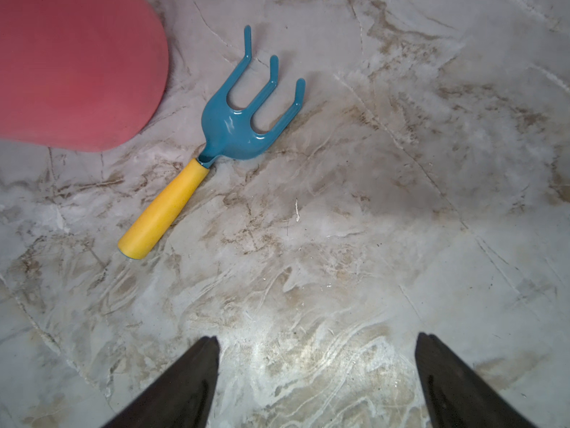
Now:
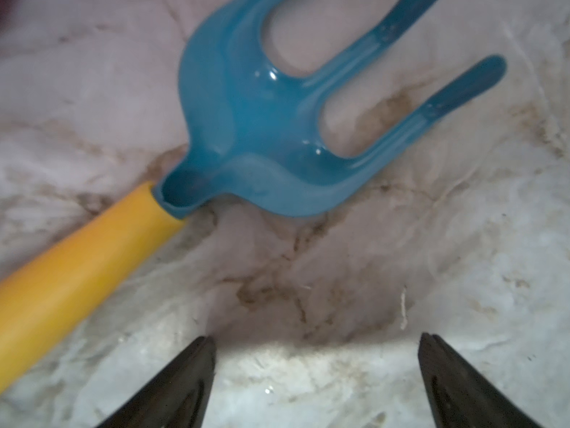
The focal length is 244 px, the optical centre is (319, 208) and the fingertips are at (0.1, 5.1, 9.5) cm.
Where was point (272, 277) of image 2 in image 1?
[236, 193]
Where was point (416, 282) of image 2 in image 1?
[302, 197]
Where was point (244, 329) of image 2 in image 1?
[225, 216]
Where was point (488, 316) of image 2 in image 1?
[346, 216]
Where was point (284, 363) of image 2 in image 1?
[241, 234]
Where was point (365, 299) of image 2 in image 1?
[277, 204]
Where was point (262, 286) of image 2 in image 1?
[232, 197]
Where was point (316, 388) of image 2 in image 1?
[256, 248]
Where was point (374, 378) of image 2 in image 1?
[284, 247]
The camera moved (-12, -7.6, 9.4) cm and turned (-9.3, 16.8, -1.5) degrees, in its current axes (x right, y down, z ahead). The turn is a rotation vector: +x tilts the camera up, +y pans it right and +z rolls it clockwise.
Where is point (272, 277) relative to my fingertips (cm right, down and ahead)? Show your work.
Same point in image 1: (236, 193)
Lens distortion: small
With the camera's turn undone = (236, 193) rotated by (9.3, -16.8, 1.5) degrees = (142, 143)
Disparity in y = 143 - 277 = -134 px
Pixels from centre = 143 - 208 = -65 px
Depth = (focal length × move down - pixels from centre × move ahead) / disparity = (244 × (-7.6) - (-65) × 9.4) / (-134) = (-1854.4 - (-611)) / (-134) = -1243.4 / (-134) = 9.3 cm
Right of the camera ≈ -1.8 cm
Down from the camera ≈ 2.4 cm
From the fingertips = (right, down, depth) - fingertips = (-1.8, 2.4, 9.3) - (0.1, 5.1, 9.5) = (-1.9, -2.7, -0.2) cm
Between the fingers? no
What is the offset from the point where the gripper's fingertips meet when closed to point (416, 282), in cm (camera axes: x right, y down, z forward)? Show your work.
Same point in image 1: (302, 197)
Lens distortion: small
With the camera's turn undone = (302, 197) rotated by (9.3, -16.8, 1.5) degrees = (226, 153)
Disparity in x = 226 - 416 = -190 px
Pixels from centre = 226 - 319 = -93 px
Depth = (focal length × move right - pixels from centre × move ahead) / disparity = (244 × (-12) - (-93) × 9.4) / (-190) = (-2928 - (-874.2)) / (-190) = -2053.8 / (-190) = 10.8 cm
Right of the camera ≈ 4.3 cm
Down from the camera ≈ 3.1 cm
From the fingertips = (right, down, depth) - fingertips = (4.3, 3.1, 10.8) - (0.1, 5.1, 9.5) = (4.2, -2.0, 1.3) cm
Between the fingers? no
